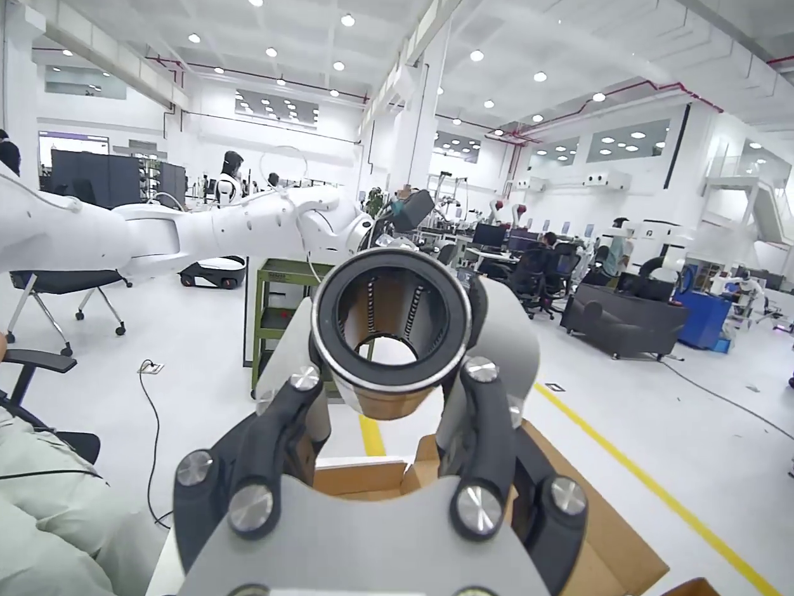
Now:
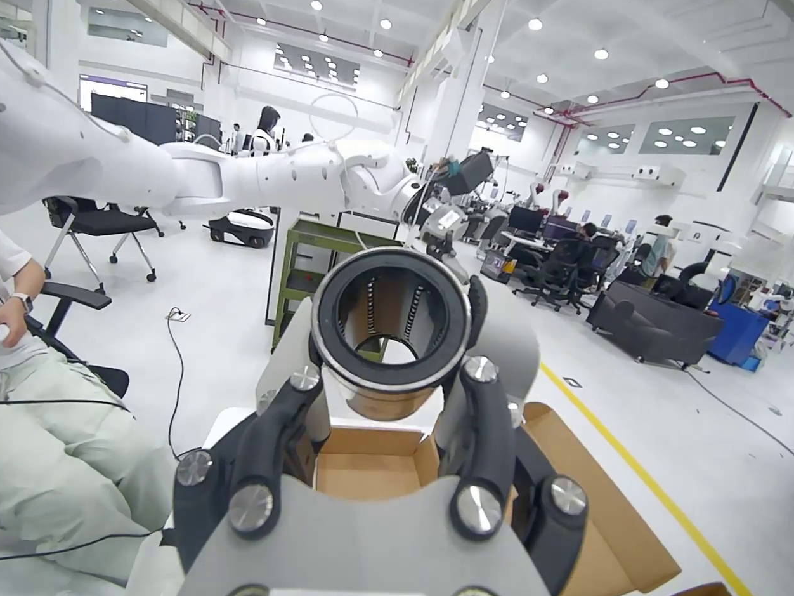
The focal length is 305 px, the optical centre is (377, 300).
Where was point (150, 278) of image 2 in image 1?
[119, 332]
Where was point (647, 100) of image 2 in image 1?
[588, 113]
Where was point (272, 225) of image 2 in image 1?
[243, 265]
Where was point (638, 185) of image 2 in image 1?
[590, 192]
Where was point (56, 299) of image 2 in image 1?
[19, 366]
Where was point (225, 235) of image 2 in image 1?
[196, 280]
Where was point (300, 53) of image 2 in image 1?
[259, 98]
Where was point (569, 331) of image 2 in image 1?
[546, 336]
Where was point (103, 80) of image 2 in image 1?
[63, 135]
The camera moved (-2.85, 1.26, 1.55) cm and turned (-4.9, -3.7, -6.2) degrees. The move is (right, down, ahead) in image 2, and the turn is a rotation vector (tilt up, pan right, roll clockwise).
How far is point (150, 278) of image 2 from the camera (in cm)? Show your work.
In image 1: (119, 332)
Lens distortion: small
With the camera's turn undone = (119, 332) rotated by (4.9, 3.7, 6.2) degrees = (151, 279)
Shift in x = 151 - 150 = 1 px, too small to triangulate
Depth by eye: about 222.4 cm
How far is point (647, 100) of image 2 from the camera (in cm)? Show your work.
In image 1: (588, 113)
Lens distortion: too large to triangulate
Depth by eye: about 471.4 cm
